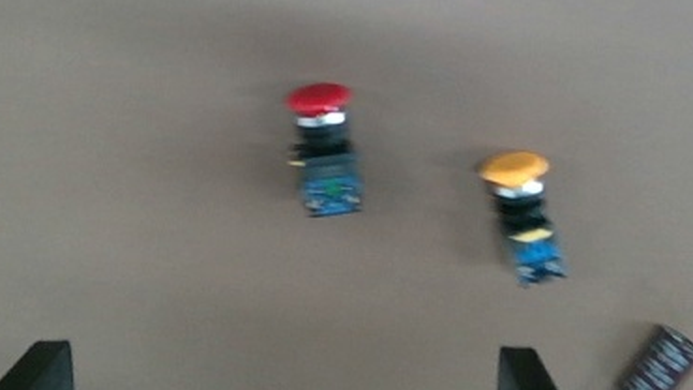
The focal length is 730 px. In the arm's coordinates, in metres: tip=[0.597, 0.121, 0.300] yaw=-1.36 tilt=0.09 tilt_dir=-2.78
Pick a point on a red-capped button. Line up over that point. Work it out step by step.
Red-capped button: at (317, 98)
Spot straight below the gripper: (310, 107)
Error right in the image ≈ 0.005 m
Error up in the image ≈ 0.003 m
Image right, in the arm's axes = (cos(yaw), sin(yaw)) = (cos(-1.36), sin(-1.36)) = (0.209, -0.978)
Image up, in the arm's axes = (-sin(yaw), cos(yaw)) = (0.978, 0.209)
Move = error right * image right + error up * image up = 0.005 * (0.209, -0.978) + 0.003 * (0.978, 0.209) = (0.004, -0.004) m
Goal = tip + move = (0.597, 0.121) + (0.004, -0.004) = (0.601, 0.117) m
Length of the move = sqrt(0.004^2 + (-0.004)^2) = 0.006 m
Lined up already (within 0.02 m)? 0.006 < 0.02, so yes
